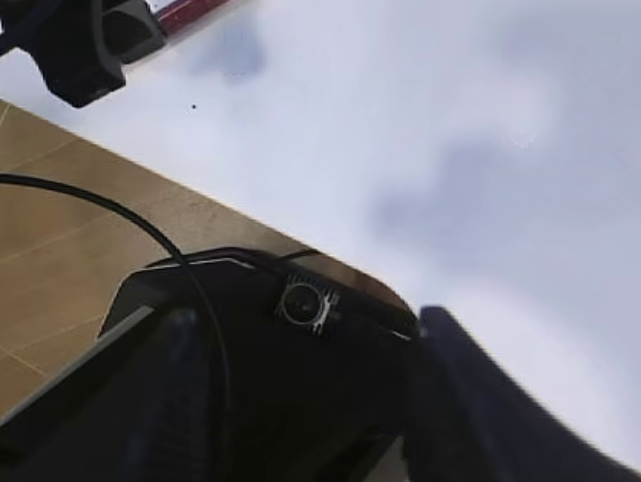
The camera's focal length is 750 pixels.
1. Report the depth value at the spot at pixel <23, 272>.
~1.293 m
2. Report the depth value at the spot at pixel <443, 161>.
~0.349 m
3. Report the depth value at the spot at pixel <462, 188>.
~0.346 m
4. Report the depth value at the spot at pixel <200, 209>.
~1.207 m
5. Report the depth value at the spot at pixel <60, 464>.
~0.078 m
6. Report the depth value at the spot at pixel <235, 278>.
~1.057 m
